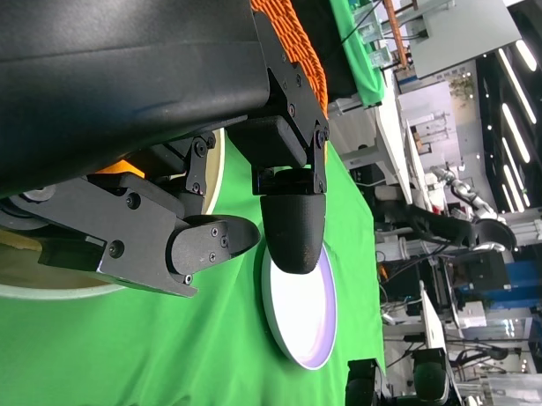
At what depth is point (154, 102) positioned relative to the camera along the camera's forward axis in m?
0.060

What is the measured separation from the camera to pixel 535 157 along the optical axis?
16.523 feet

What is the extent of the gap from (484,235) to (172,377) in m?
2.119

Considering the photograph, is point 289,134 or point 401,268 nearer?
point 289,134

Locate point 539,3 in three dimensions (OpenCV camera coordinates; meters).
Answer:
(3.824, -2.834, 4.761)

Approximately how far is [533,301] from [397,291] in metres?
3.504

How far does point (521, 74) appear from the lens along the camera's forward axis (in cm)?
500.3

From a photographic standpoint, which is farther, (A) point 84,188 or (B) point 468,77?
(B) point 468,77

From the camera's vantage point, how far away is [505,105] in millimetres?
5168

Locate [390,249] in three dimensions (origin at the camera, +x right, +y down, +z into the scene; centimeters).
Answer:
(102.6, 40.0, 292.9)

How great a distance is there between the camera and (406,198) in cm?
162.1

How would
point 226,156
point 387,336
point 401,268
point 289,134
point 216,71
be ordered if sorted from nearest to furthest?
point 216,71
point 289,134
point 226,156
point 387,336
point 401,268

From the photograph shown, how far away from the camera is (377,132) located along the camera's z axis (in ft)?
4.339

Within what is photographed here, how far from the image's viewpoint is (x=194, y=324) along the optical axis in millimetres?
298

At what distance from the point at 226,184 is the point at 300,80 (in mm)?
264

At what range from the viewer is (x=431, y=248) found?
2750 millimetres

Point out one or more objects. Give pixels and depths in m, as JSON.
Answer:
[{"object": "plate", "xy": [297, 320], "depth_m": 0.451}]

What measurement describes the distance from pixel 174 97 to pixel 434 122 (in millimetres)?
6131
